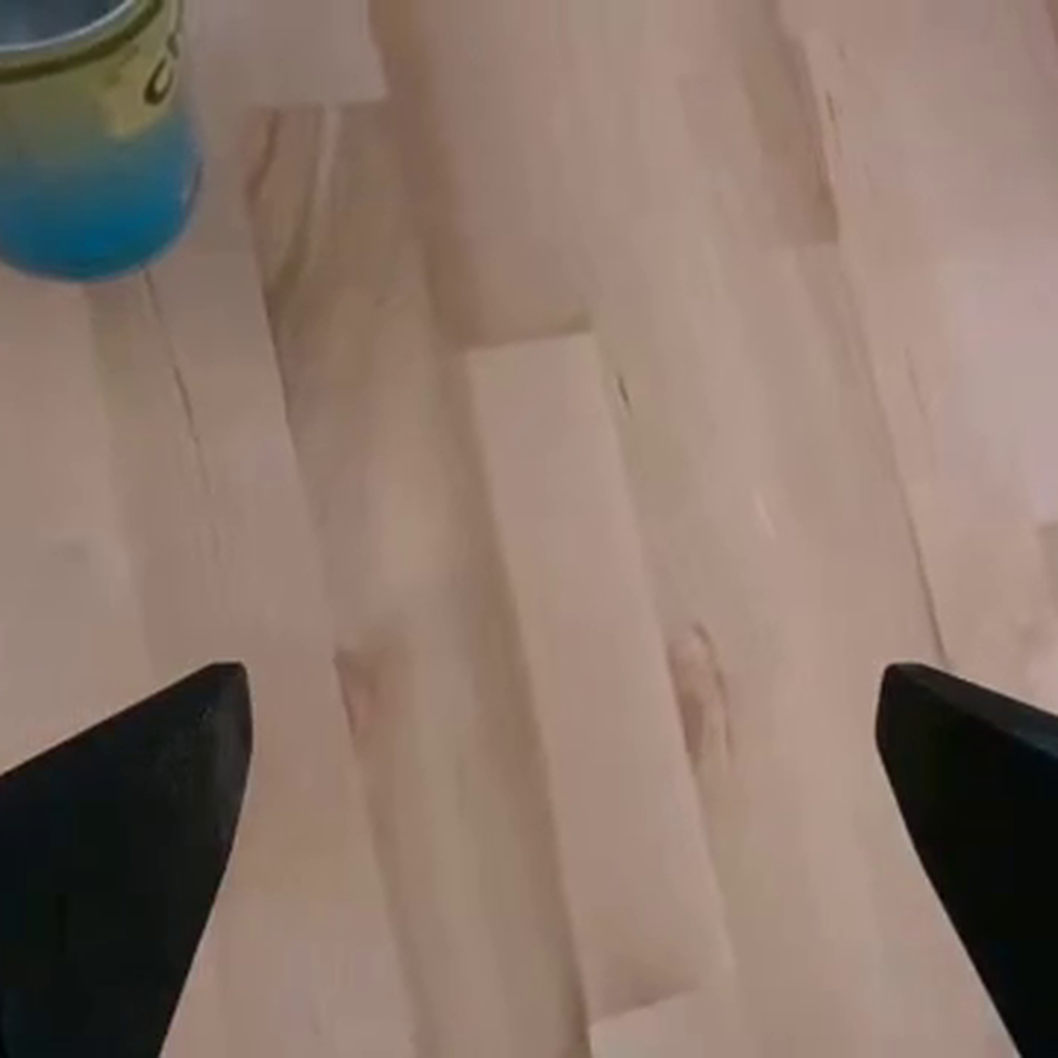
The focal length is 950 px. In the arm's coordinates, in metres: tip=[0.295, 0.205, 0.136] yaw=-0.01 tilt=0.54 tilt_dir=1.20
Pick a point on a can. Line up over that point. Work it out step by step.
Can: at (27, 119)
Where the gripper would land: (414, 687)
Gap right in the image ~ -0.085 m
Gap up in the image ~ 0.108 m
Image right, in the arm's axes = (cos(yaw), sin(yaw)) = (cos(-0.01), sin(-0.01)) = (1.000, -0.010)
Image up, in the arm's axes = (-sin(yaw), cos(yaw)) = (0.010, 1.000)
Move = gap right * image right + gap up * image up = -0.085 * (1.000, -0.010) + 0.108 * (0.010, 1.000) = (-0.084, 0.109) m
Target = tip + move = (0.295, 0.205) + (-0.084, 0.109) = (0.211, 0.314) m
Length of the move = sqrt((-0.084)**2 + 0.109**2) = 0.138 m
Lined up to begin with (within 0.02 m)? 0.138 >= 0.02, so no
